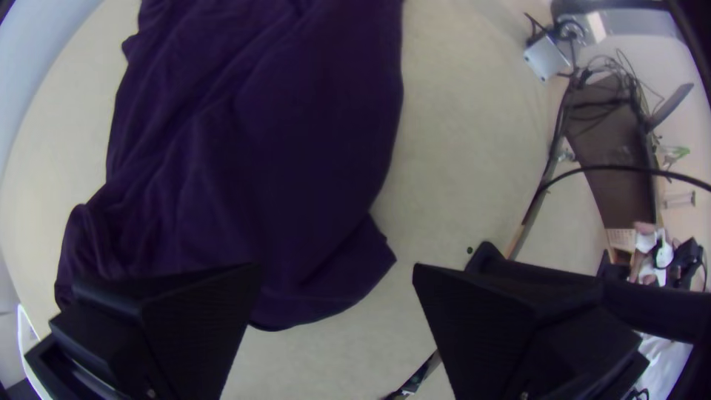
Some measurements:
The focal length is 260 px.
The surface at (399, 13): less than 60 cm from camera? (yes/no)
yes
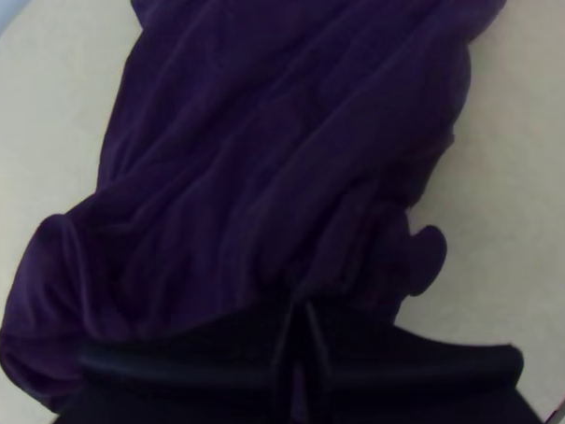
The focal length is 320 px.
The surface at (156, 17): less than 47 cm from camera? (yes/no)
yes
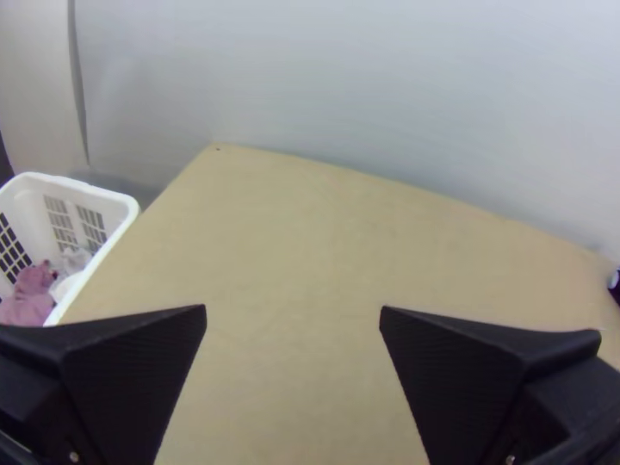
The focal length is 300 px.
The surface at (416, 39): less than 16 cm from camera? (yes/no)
no
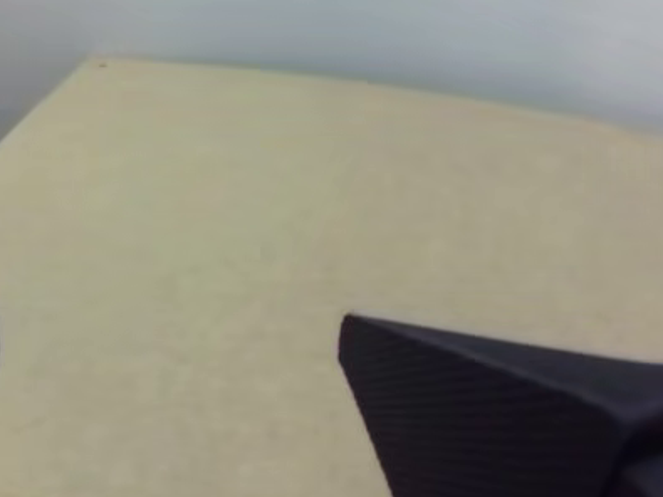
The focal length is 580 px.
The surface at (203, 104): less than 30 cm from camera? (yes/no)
no
